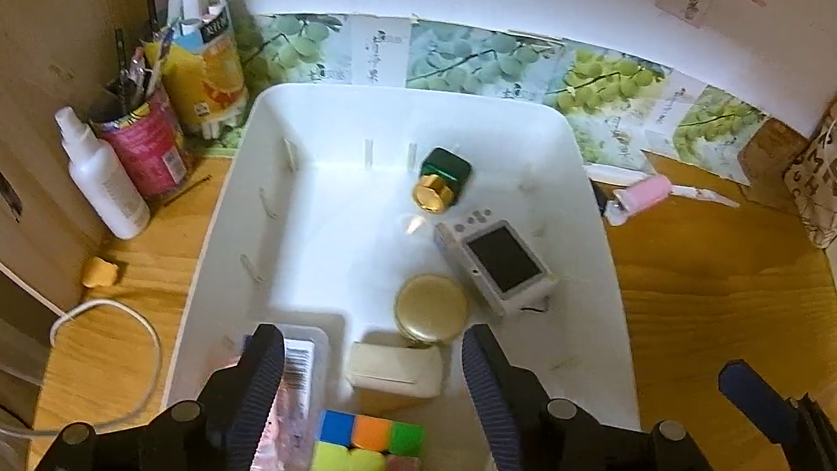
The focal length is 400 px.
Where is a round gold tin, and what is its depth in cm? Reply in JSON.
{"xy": [429, 309], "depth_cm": 26.7}
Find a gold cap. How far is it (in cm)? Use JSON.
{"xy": [434, 195], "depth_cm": 30.8}
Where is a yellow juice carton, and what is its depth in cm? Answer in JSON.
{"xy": [204, 72], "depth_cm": 30.5}
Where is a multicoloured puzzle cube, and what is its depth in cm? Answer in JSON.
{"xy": [365, 464], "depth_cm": 17.5}
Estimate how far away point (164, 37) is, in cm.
24.8
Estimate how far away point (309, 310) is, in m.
0.280
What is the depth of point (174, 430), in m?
0.064
